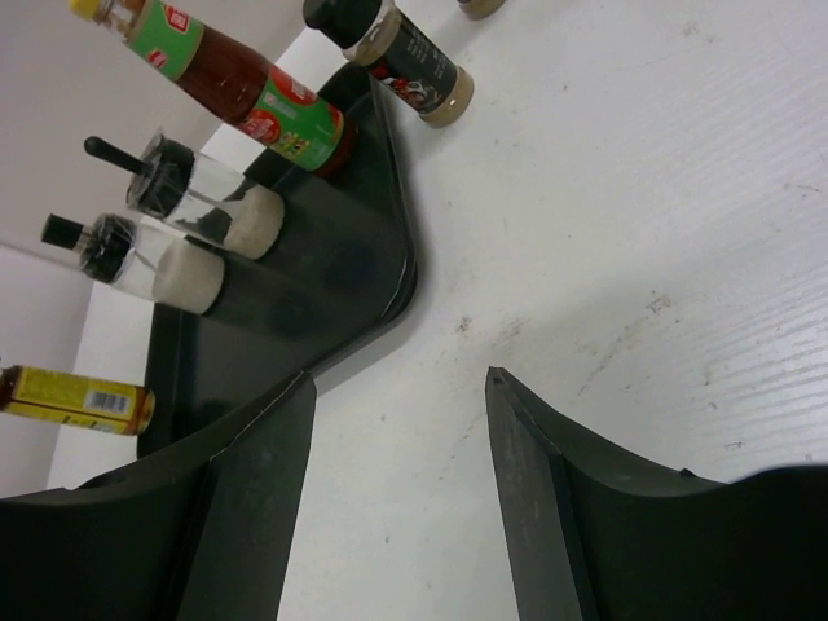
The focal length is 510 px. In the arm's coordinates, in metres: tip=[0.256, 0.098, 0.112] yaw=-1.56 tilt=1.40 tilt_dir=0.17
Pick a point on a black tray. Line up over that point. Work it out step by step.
Black tray: at (334, 281)
Going straight down, the gripper lands at: (563, 435)
Gap right in the image ~ -0.154 m
Gap up in the image ~ 0.133 m
Image right, in the arm's axes = (cos(yaw), sin(yaw)) = (cos(-1.56), sin(-1.56)) = (0.011, -1.000)
Image up, in the arm's axes = (-sin(yaw), cos(yaw)) = (1.000, 0.011)
Move = gap right * image right + gap up * image up = -0.154 * (0.011, -1.000) + 0.133 * (1.000, 0.011) = (0.131, 0.155) m
Goal = tip + move = (0.256, 0.098) + (0.131, 0.155) = (0.387, 0.253) m
Length of the move = sqrt(0.131**2 + 0.155**2) = 0.203 m
Lined up before moving (within 0.02 m)? 0.203 >= 0.02, so no
